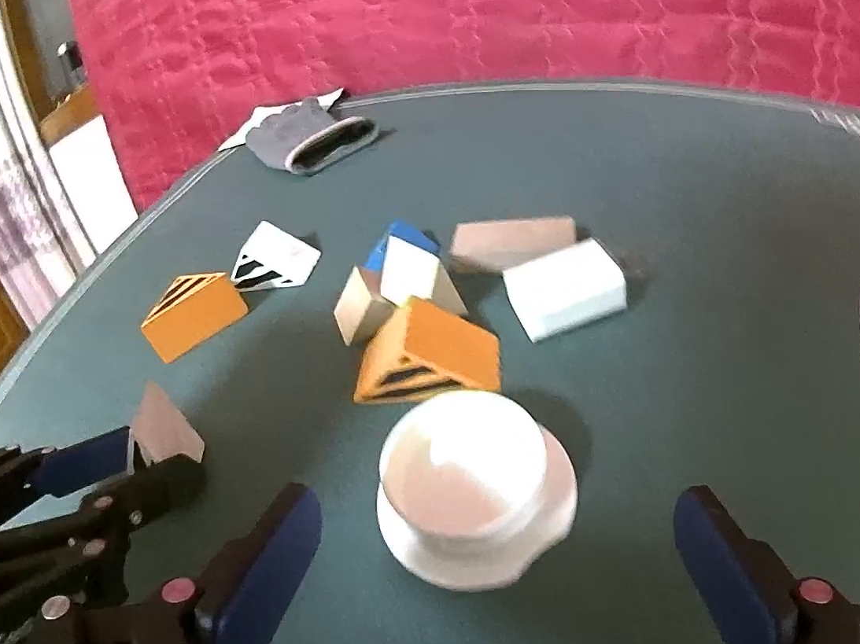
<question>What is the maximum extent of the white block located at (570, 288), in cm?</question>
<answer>I'd guess 4.6 cm.</answer>
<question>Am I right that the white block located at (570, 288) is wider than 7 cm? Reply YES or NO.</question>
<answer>NO</answer>
